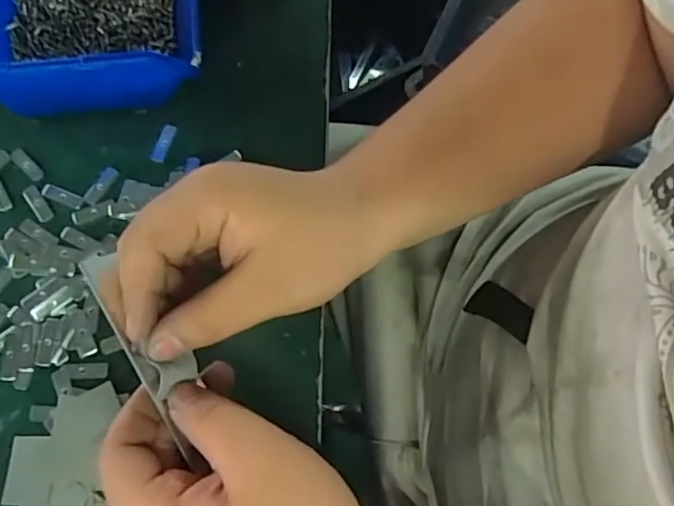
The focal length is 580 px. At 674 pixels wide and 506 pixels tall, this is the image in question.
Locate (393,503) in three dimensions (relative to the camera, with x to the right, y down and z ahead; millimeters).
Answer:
(39, 176, 412)

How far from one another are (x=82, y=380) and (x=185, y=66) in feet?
0.57

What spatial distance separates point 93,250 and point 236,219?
0.12m

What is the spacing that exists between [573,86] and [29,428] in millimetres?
327

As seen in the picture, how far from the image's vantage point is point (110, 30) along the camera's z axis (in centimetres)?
34.7

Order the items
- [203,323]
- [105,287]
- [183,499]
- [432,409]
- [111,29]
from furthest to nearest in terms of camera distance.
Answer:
[432,409]
[111,29]
[105,287]
[203,323]
[183,499]

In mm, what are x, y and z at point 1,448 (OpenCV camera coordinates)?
(-167, 97, 281)

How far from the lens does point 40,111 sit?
13.38 inches

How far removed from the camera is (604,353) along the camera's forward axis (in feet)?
0.85

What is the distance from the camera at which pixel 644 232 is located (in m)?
0.25

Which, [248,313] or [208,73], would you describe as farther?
[208,73]

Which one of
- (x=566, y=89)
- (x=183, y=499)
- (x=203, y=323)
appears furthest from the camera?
(x=566, y=89)

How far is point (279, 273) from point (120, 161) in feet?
0.49

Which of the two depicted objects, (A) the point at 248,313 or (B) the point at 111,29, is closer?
(A) the point at 248,313

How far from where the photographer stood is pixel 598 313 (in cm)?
26.9

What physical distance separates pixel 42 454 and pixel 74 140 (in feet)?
0.59

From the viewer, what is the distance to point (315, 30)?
391mm

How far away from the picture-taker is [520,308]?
330 millimetres

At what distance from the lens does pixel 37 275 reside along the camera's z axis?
12.22 inches

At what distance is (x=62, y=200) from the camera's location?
0.33 meters

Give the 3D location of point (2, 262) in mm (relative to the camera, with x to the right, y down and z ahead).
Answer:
(-186, 5, 314)

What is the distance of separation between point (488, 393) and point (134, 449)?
0.20 meters

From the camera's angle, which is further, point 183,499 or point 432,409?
point 432,409
